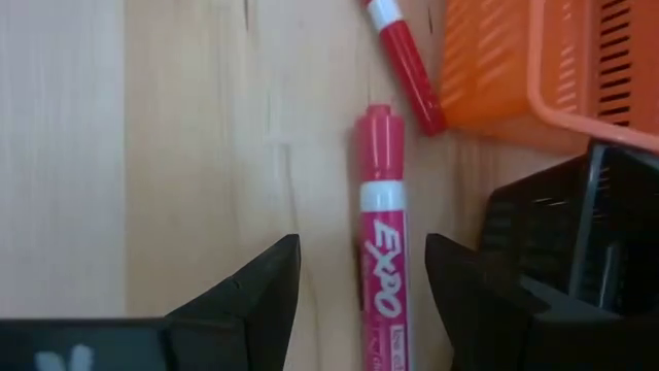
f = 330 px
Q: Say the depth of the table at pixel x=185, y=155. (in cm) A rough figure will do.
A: 11 cm.
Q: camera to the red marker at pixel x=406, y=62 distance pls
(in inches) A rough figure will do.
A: 5 in.
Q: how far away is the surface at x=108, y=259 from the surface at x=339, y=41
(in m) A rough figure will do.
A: 0.11 m.
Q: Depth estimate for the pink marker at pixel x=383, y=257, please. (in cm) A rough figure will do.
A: 12 cm.
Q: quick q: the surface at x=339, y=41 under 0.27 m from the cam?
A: Yes.
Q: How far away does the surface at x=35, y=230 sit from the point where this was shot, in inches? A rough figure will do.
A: 4 in.
